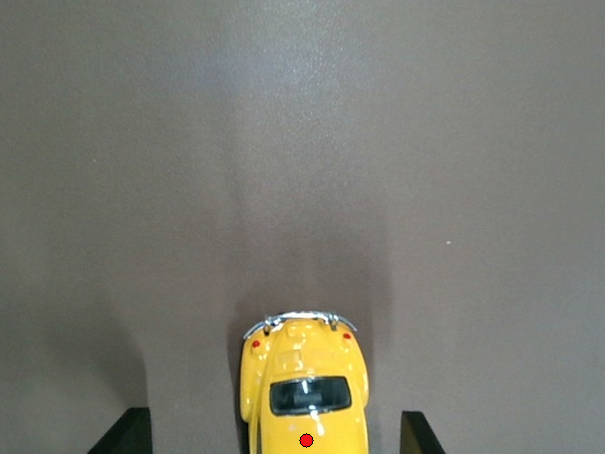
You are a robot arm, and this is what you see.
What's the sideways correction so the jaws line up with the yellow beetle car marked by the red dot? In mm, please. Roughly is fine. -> right 10 mm
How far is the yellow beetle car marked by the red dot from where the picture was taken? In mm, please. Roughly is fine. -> 132 mm
